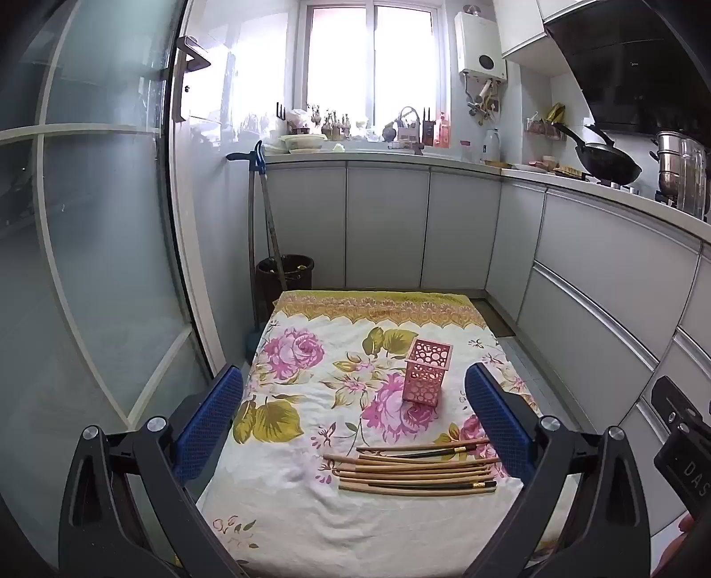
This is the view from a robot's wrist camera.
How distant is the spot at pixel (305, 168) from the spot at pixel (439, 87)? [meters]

about 1.260 m

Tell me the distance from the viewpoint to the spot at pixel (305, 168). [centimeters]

about 117.5 cm

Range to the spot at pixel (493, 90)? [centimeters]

about 132.8 cm

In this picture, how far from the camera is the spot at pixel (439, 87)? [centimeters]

about 149.9 cm

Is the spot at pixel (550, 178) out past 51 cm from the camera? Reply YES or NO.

YES

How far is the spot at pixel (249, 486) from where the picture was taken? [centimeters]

about 30.0 cm

